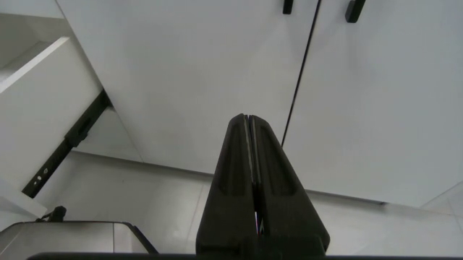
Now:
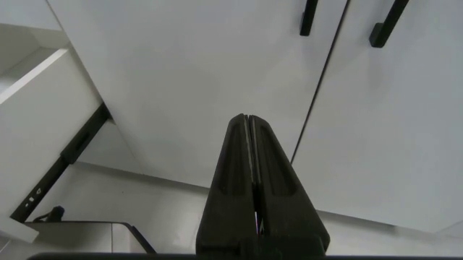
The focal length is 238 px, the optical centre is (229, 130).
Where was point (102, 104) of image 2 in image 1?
[102, 91]
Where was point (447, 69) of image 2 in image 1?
[416, 42]
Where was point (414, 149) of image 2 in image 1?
[395, 123]
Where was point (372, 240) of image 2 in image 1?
[363, 219]
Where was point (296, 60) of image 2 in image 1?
[282, 39]
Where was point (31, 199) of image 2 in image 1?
[39, 178]
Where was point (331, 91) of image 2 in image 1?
[315, 69]
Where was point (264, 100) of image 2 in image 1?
[254, 80]
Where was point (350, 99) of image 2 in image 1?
[333, 76]
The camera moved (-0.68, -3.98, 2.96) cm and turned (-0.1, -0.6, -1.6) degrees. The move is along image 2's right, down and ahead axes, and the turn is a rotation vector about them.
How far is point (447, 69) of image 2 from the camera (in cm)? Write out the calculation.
Match in image 1: (416, 42)
Lens distortion: small
With the camera's turn undone = (416, 42) rotated by (0.1, 0.6, 1.6) degrees = (423, 46)
Shift in x = 423 − 447 = -24 px
Pixels from centre = 423 − 229 = 194 px
Depth = (focal length × move right − pixels from centre × move ahead) / shift = (238 × (-0.68) − 194 × 2.96) / (-24) = (-161.84 − 574.24) / (-24) = -736.08 / (-24) = 30.7 cm
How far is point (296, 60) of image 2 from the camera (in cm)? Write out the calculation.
Match in image 1: (282, 39)
Lens distortion: small
With the camera's turn undone = (282, 39) rotated by (0.1, 0.6, 1.6) degrees = (287, 40)
Shift in y = 40 − 60 = -20 px
Pixels from centre = 40 − 130 = -90 px
Depth = (focal length × move down − pixels from centre × move ahead) / shift = (238 × (-3.98) − (-90) × 2.96) / (-20) = (-947.24 − (-266.4)) / (-20) = -680.84 / (-20) = 34.0 cm
